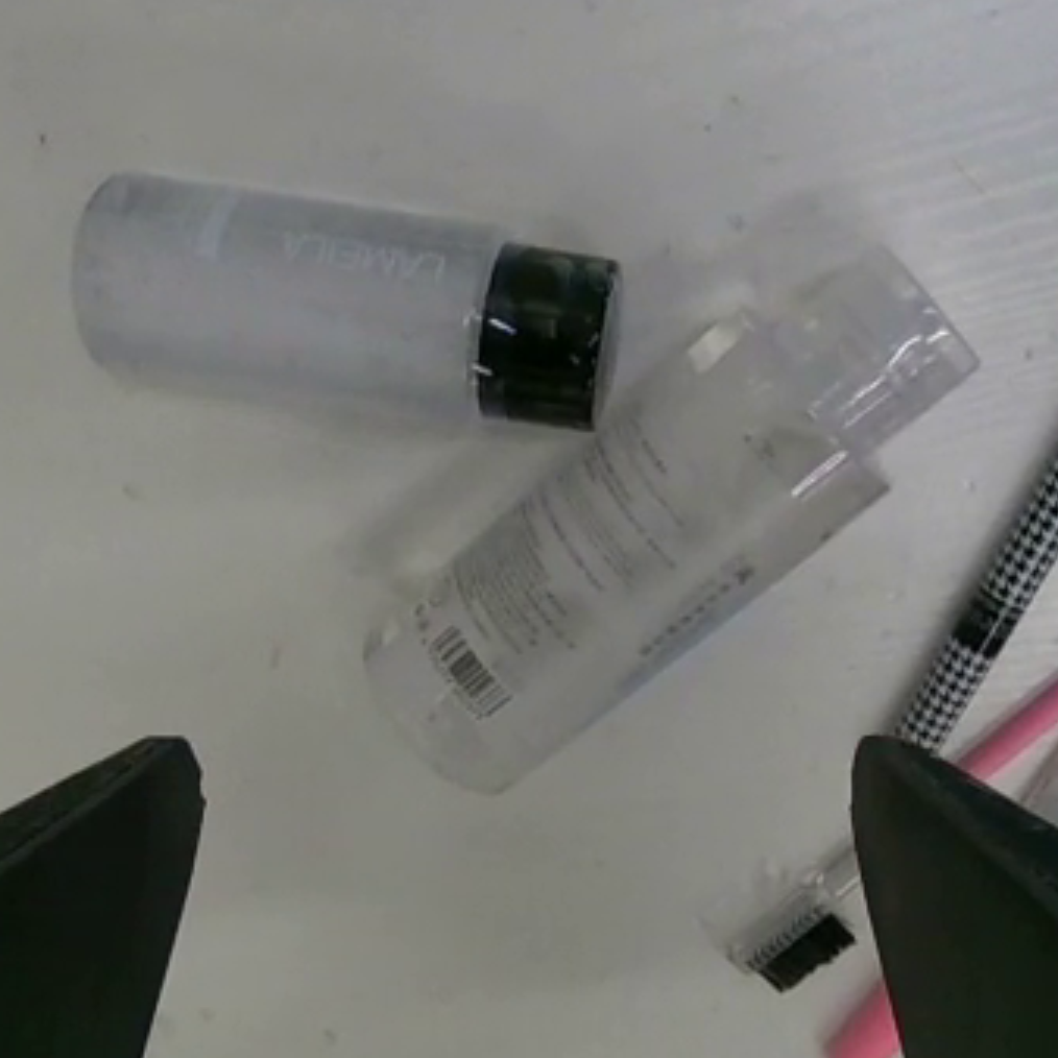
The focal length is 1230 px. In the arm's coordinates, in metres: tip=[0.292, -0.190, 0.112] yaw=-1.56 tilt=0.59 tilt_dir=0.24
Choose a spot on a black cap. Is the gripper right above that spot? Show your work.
Black cap: pixel (543, 361)
Spot straight below the gripper: (582, 613)
Offset right in the image: about -0.008 m
Offset up in the image: about 0.041 m
Image right, in the arm's axes = (cos(yaw), sin(yaw)) = (cos(-1.56), sin(-1.56)) = (0.011, -1.000)
Image up, in the arm's axes = (-sin(yaw), cos(yaw)) = (1.000, 0.011)
Move = offset right * image right + offset up * image up = -0.008 * (0.011, -1.000) + 0.041 * (1.000, 0.011) = (0.041, 0.008) m
Target = tip + move = (0.292, -0.190) + (0.041, 0.008) = (0.333, -0.182) m
Length of the move = sqrt(0.041^2 + 0.008^2) = 0.042 m
Lined up (within 0.02 m)? 0.042 >= 0.02, so no
